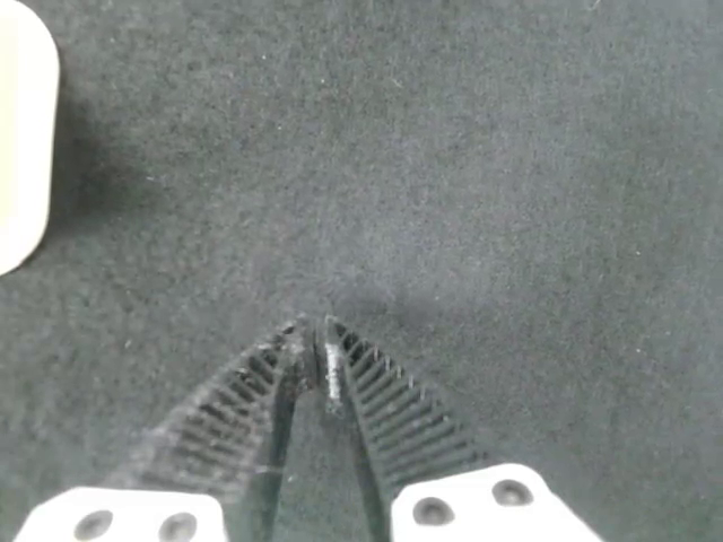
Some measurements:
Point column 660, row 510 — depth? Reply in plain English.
Point column 660, row 510 lies at roughly 0.150 m from the camera.
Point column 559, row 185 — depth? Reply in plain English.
Point column 559, row 185 lies at roughly 0.150 m from the camera.
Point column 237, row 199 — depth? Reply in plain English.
Point column 237, row 199 lies at roughly 0.140 m from the camera.
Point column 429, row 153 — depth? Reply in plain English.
Point column 429, row 153 lies at roughly 0.146 m from the camera.
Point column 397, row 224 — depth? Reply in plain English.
Point column 397, row 224 lies at roughly 0.144 m from the camera.
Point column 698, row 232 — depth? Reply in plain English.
Point column 698, row 232 lies at roughly 0.155 m from the camera.
